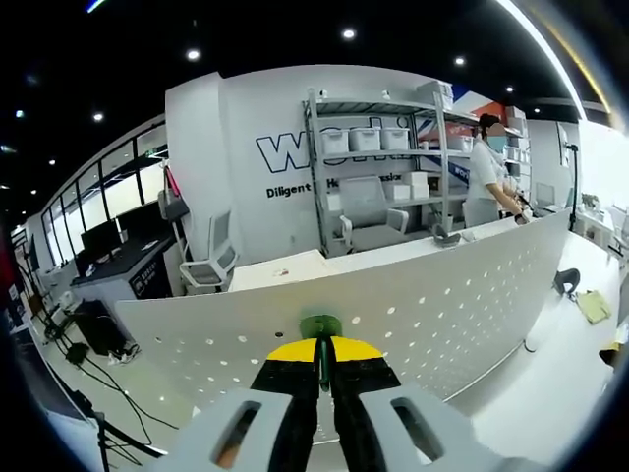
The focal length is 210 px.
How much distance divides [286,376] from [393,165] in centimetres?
284.0

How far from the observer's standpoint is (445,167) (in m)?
1.98

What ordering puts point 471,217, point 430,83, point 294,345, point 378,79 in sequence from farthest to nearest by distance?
point 378,79 → point 430,83 → point 471,217 → point 294,345

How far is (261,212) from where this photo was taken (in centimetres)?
245.8

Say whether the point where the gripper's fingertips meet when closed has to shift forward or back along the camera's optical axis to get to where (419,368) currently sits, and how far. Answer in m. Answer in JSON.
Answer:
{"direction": "forward", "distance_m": 0.053}

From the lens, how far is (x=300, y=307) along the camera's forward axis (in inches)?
4.70

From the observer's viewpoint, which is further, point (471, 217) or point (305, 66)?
point (305, 66)

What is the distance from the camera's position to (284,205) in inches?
97.51

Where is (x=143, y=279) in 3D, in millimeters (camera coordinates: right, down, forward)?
(-1652, 364, 1407)

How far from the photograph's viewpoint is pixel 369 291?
0.12 meters

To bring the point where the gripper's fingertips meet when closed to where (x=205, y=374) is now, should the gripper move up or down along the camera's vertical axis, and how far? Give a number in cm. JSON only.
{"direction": "down", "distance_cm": 6.6}

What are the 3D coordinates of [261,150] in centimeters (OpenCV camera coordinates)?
(-68.3, -105.8, 222.4)

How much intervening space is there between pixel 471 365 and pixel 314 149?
2334 millimetres

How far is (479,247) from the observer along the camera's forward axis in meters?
0.13

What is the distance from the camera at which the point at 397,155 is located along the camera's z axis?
2.48 metres

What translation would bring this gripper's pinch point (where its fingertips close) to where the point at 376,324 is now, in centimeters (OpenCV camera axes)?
(4.3, 0.8, 1.1)

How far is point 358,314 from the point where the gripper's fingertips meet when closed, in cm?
2.8

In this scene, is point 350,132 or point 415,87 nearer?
point 350,132

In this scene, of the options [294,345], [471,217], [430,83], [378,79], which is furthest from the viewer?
[378,79]

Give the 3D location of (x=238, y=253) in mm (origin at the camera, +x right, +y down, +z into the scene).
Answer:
(-997, 150, 2406)

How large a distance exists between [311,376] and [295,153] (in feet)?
8.21

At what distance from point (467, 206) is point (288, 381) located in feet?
5.33

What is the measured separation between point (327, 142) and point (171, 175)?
1726 mm

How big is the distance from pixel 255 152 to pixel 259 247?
117.7 cm

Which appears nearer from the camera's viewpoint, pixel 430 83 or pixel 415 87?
pixel 430 83

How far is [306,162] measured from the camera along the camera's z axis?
2360mm

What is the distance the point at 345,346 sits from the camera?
0.09m
